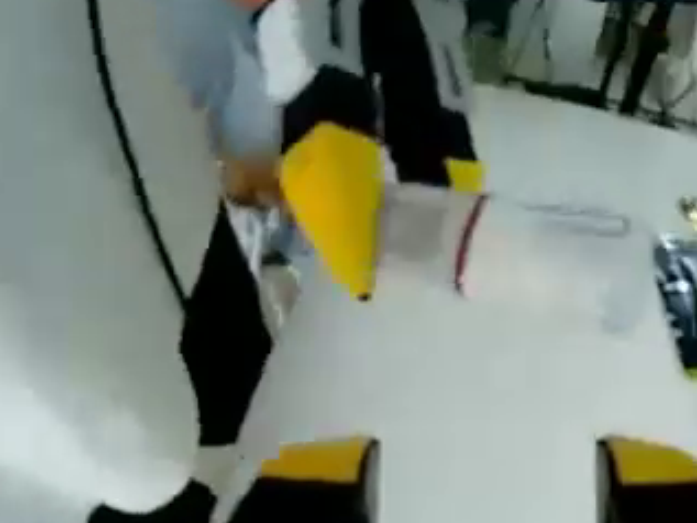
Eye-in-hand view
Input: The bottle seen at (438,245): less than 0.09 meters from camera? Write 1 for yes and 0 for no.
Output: 0
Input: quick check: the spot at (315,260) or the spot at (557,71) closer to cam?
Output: The spot at (315,260)
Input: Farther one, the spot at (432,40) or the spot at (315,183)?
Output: The spot at (432,40)
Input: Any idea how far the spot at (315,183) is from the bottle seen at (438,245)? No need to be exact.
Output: 0.04 meters
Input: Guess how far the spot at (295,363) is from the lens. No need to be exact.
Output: 0.33 meters
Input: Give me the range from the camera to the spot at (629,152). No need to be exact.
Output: 0.44 meters
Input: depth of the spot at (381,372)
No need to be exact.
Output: 0.32 meters
